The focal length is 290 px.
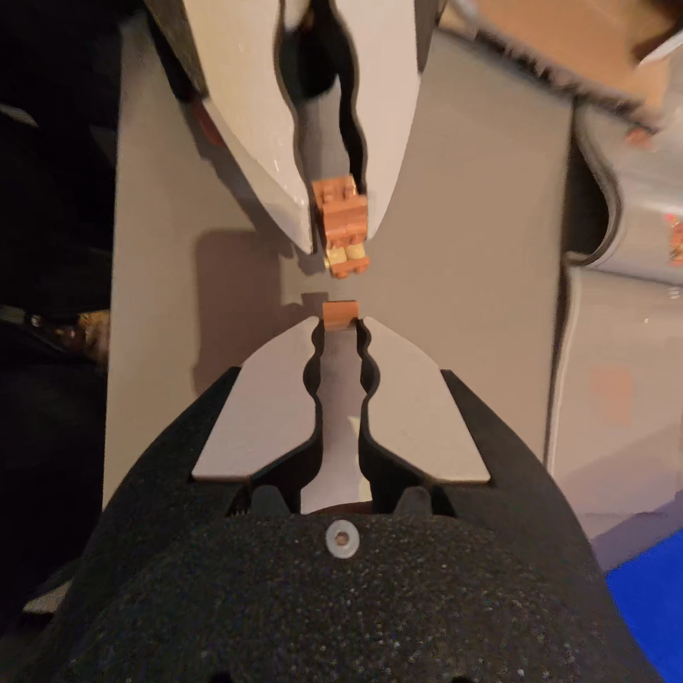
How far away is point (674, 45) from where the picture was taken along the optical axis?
216 mm

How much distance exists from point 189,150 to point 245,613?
0.214 meters

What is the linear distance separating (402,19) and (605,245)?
18.6 centimetres

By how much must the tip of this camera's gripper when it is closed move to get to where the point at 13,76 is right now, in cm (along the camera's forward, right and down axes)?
(4.2, -21.3, -16.2)

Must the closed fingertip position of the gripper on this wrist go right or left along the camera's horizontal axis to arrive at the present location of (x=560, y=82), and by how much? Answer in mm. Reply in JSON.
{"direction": "right", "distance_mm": 157}

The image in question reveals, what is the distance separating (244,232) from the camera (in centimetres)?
17.6

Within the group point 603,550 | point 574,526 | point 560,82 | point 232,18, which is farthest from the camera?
point 603,550

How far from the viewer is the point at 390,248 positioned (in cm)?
19.4

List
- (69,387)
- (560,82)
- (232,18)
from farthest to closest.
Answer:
(560,82)
(69,387)
(232,18)

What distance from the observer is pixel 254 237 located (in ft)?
0.582

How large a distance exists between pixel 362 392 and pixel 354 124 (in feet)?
0.467

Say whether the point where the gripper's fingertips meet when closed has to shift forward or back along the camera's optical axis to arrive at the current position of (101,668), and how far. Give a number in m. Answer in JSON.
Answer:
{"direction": "back", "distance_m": 0.107}

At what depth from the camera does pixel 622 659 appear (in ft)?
0.135

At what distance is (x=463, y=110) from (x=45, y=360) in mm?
307

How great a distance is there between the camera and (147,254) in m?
0.166

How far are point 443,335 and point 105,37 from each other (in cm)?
27.8

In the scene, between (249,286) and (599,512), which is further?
(599,512)

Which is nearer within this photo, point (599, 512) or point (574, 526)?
point (574, 526)

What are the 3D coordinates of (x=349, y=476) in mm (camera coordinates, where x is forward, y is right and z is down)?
(189, 5, 89)

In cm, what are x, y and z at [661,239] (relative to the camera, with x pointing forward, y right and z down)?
(18.8, 21.0, -6.7)

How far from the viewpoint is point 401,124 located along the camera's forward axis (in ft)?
0.333

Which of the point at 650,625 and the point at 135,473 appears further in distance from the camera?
the point at 650,625

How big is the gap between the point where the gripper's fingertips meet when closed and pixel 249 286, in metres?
0.069

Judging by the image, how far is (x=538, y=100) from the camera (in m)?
0.214

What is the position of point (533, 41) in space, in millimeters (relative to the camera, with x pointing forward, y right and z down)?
(209, 140, -218)

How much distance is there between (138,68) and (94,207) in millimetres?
91

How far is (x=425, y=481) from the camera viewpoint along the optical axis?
0.063 m
